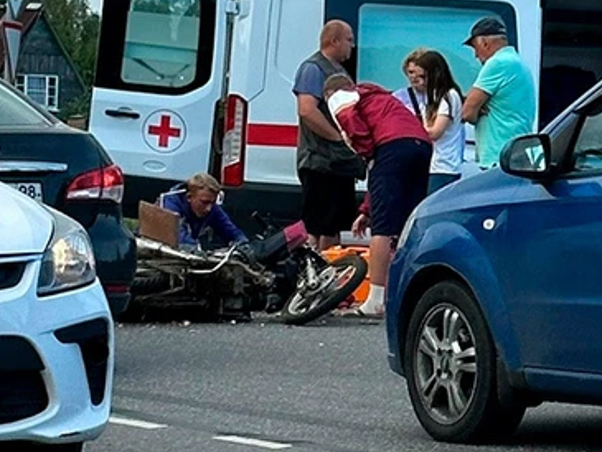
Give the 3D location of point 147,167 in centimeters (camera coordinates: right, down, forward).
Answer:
(-125, -48, 1999)

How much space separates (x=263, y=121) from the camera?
63.6 ft

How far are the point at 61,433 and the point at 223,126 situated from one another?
39.2 feet

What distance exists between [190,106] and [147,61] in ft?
1.88

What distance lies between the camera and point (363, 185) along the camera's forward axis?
67.1 feet

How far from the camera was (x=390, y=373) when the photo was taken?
12263 millimetres

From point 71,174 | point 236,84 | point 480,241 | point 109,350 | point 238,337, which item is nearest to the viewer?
point 109,350

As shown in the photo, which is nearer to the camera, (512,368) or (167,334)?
(512,368)

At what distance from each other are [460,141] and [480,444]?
26.4 feet

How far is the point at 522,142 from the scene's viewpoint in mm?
8985

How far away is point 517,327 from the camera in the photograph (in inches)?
352

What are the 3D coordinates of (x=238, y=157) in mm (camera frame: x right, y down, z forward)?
(-491, -537, 19187)

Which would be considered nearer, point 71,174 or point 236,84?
point 71,174

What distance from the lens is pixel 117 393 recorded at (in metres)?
11.4

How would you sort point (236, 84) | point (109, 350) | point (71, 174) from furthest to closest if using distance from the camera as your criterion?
point (236, 84) > point (71, 174) > point (109, 350)

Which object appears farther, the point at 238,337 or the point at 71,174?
the point at 238,337

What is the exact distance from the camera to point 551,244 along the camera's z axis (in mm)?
8785

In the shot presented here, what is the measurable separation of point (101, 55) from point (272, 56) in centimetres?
178

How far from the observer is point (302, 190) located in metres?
18.0

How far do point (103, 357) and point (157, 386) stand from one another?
4100 mm

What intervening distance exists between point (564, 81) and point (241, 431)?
11.7 meters

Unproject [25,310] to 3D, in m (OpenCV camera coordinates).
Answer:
(-0.81, 0.25, 7.20)

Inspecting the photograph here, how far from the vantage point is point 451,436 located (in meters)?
9.29
